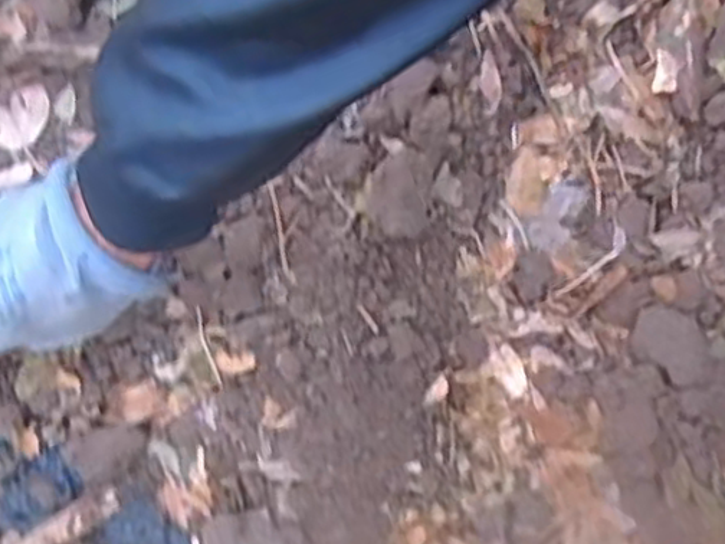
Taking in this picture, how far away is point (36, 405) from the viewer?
532 mm

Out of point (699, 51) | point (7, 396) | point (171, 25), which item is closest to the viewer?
point (171, 25)

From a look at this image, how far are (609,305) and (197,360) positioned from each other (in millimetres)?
251

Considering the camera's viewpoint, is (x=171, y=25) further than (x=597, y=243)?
No

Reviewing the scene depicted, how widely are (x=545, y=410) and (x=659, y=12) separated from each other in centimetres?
26.3

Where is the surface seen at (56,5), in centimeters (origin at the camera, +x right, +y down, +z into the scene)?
(-18.1, -15.8, 53.6)

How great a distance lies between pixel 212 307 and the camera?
540 mm

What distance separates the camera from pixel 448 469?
56.7cm

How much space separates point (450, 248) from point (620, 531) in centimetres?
19.6

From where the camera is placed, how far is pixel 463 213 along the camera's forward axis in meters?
0.580

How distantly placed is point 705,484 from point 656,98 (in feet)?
0.771

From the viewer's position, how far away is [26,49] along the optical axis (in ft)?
1.742

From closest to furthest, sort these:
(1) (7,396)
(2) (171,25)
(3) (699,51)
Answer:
(2) (171,25) < (1) (7,396) < (3) (699,51)

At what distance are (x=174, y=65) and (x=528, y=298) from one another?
310 mm

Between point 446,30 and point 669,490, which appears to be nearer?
point 446,30

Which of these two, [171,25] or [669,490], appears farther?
[669,490]

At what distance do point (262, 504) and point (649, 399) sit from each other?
9.24 inches

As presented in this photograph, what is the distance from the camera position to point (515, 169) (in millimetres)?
590

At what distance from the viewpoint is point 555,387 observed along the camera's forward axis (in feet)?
1.920

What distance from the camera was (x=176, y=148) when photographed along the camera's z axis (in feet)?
1.197

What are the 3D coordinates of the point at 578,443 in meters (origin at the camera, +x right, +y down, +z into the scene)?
(0.131, 0.104, 0.580)

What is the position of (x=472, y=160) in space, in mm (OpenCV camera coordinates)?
(68, -69, 581)

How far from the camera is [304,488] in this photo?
541 mm
